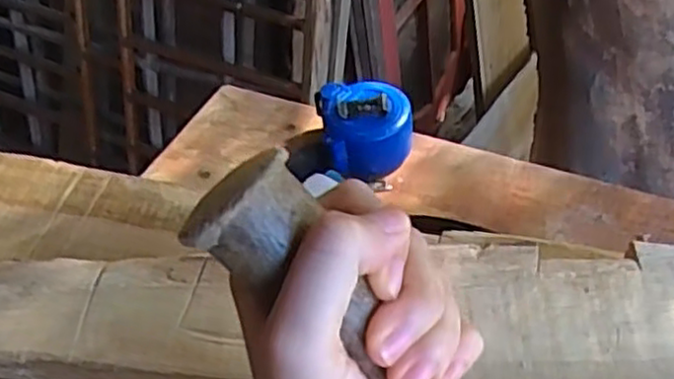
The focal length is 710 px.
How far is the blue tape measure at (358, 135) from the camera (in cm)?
48.7
